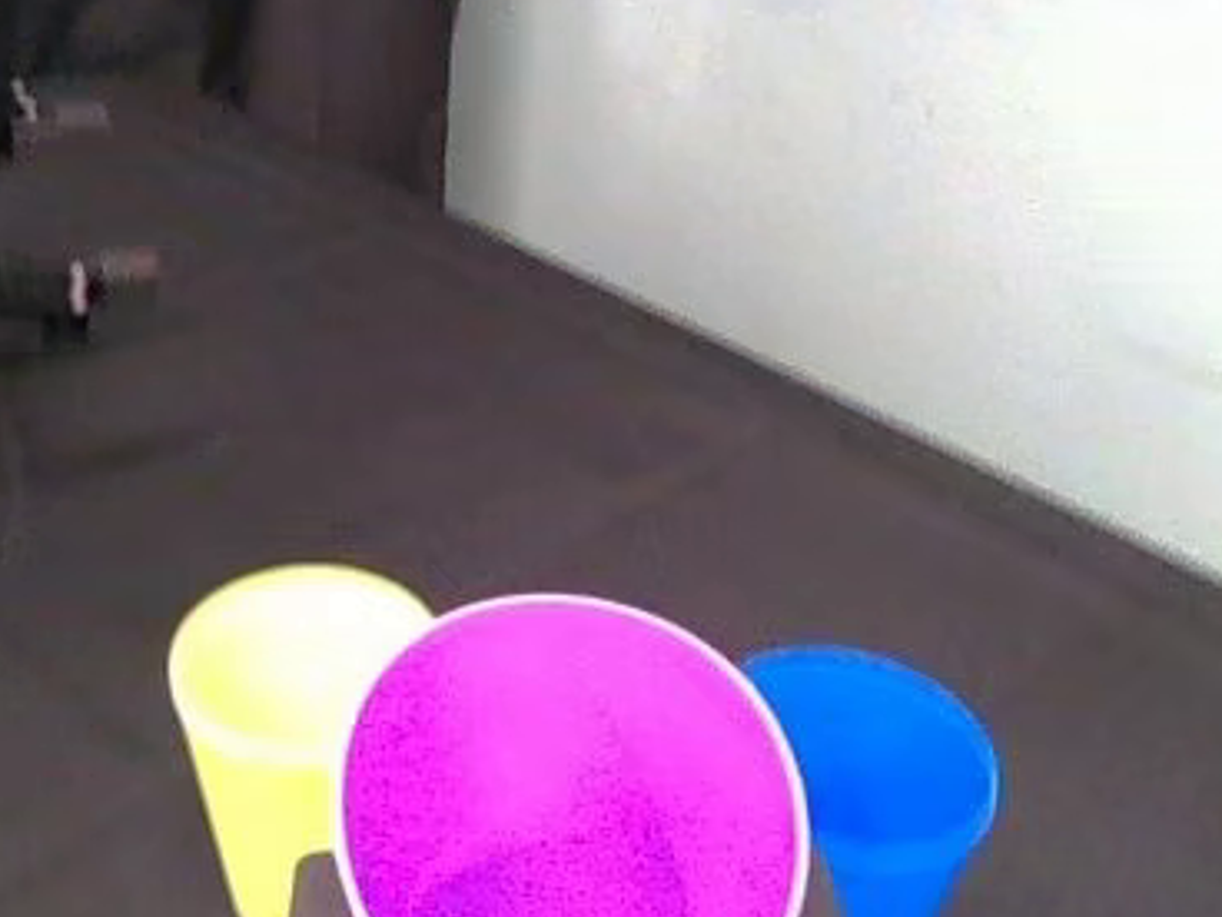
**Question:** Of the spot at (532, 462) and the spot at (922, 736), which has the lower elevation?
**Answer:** The spot at (532, 462).

